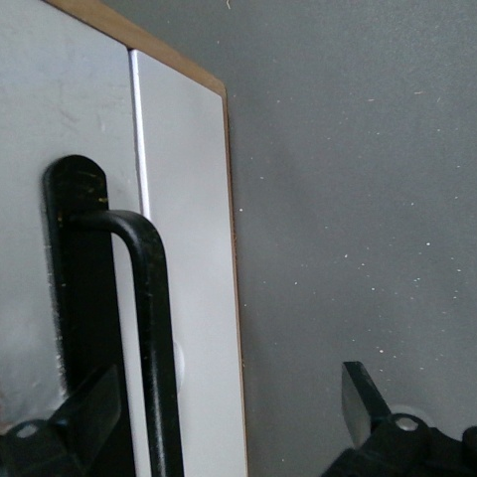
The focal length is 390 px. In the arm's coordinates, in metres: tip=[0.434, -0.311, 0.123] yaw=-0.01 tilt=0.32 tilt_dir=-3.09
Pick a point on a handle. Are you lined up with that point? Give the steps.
Handle: at (148, 329)
Going straight down, the gripper lands at: (298, 306)
Error right in the picture ≈ -0.016 m
Error up in the picture ≈ 0.035 m (measured parallel to the ground, though from here the point appears below the landing spot)
Picture right, in the arm's axes = (cos(yaw), sin(yaw)) = (cos(-0.01), sin(-0.01)) = (1.000, -0.010)
Picture up, in the arm's axes = (-sin(yaw), cos(yaw)) = (0.010, 1.000)
Move = error right * picture right + error up * picture up = -0.016 * (1.000, -0.010) + 0.035 * (0.010, 1.000) = (-0.016, 0.035) m
Goal = tip + move = (0.434, -0.311) + (-0.016, 0.035) = (0.418, -0.276) m
Distance to move = sqrt((-0.016)^2 + 0.035^2) = 0.038 m
Lined up (within 0.02 m)? 0.038 >= 0.02, so no
